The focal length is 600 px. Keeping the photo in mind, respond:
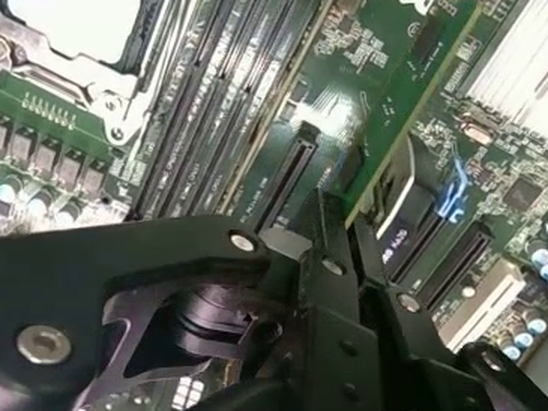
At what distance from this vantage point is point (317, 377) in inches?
3.26

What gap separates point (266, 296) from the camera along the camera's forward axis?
0.118 meters

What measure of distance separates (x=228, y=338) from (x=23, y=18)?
163 millimetres

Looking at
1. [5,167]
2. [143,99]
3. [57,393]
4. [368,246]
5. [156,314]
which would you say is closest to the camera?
[57,393]

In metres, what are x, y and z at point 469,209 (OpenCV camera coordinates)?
(0.080, 0.002, 0.242)

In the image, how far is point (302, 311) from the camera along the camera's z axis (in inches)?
4.10

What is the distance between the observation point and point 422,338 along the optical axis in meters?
0.117

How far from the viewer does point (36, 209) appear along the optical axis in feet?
0.852

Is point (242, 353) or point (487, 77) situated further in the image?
point (487, 77)

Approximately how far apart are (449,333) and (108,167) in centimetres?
16.4

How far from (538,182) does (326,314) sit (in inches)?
6.53

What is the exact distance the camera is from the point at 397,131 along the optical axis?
0.536ft

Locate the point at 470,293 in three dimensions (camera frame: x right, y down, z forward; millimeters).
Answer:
(83, 37, 245)

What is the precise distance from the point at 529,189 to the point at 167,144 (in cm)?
14.5

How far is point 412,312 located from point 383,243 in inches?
1.93

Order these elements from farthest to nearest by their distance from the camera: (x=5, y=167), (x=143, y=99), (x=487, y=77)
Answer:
(x=5, y=167), (x=143, y=99), (x=487, y=77)

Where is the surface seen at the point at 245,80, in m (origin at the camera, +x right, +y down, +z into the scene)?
(-0.010, -0.046, 0.227)

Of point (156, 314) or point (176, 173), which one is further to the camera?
point (176, 173)

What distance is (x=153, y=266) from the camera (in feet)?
0.319

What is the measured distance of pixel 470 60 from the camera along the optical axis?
0.708 ft

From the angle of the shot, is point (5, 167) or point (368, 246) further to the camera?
point (5, 167)

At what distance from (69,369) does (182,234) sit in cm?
4.2

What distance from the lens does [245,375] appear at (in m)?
0.112
